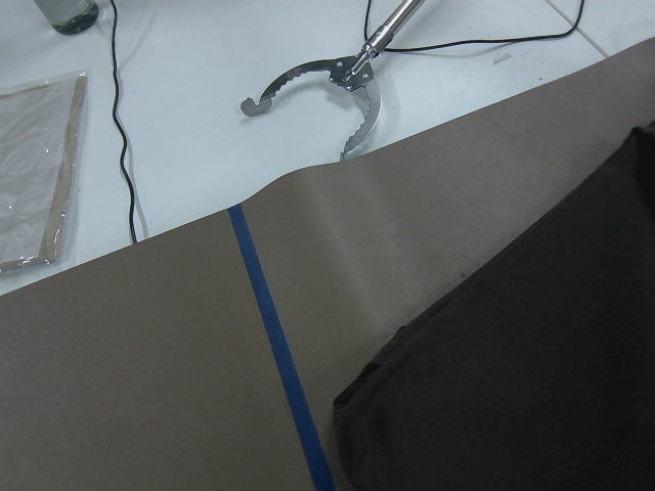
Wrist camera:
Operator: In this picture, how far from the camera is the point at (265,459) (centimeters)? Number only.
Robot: 26.0
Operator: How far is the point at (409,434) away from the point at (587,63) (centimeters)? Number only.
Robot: 45.0
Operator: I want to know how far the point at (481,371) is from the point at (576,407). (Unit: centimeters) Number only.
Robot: 5.0
